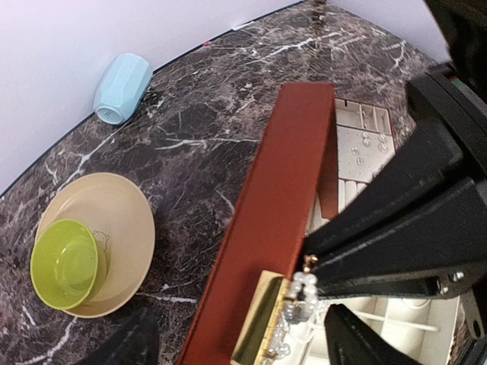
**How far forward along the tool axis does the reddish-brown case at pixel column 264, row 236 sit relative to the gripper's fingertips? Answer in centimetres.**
1.2 centimetres ahead.

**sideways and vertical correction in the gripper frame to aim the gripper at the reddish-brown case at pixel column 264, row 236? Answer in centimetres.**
The gripper should go 0.7 centimetres to the right and 3.4 centimetres up.

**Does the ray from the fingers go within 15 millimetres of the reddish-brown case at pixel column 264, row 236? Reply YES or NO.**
NO.

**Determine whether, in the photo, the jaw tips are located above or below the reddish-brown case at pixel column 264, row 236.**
In the photo, the jaw tips are below the reddish-brown case at pixel column 264, row 236.

